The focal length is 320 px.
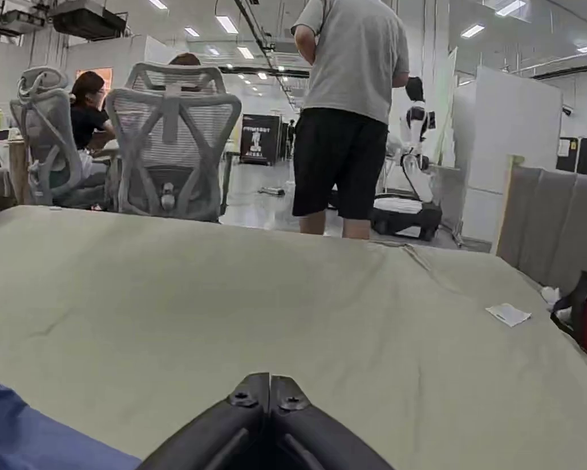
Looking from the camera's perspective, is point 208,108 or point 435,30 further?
point 435,30

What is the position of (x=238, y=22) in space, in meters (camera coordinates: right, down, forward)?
(-1.247, -5.067, 6.619)

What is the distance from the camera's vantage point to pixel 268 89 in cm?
741.6

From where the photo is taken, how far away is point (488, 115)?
8.538 feet

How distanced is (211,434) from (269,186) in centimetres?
496.3

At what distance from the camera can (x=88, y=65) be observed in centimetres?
570.9

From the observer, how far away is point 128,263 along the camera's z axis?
0.695 m

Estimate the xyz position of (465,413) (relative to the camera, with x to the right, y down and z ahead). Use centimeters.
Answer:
(23.2, 23.5, 35.3)

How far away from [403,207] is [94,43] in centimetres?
732.1

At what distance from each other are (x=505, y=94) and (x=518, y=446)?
3234 mm

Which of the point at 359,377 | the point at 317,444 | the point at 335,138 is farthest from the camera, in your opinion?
the point at 335,138

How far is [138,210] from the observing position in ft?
4.165

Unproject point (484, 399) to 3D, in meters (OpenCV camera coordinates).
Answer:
(0.275, 0.233, 0.377)

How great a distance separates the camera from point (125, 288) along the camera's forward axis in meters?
0.580

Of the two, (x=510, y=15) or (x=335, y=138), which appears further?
(x=510, y=15)

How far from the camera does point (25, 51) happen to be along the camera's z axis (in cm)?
489.7

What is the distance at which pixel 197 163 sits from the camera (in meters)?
1.246

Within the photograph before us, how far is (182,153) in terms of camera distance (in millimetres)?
1185

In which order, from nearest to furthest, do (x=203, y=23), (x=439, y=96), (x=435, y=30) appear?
1. (x=439, y=96)
2. (x=435, y=30)
3. (x=203, y=23)

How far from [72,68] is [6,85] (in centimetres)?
163.0

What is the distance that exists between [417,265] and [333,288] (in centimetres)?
34.1

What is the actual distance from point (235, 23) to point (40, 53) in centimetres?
467.6

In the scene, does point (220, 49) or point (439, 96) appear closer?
point (439, 96)
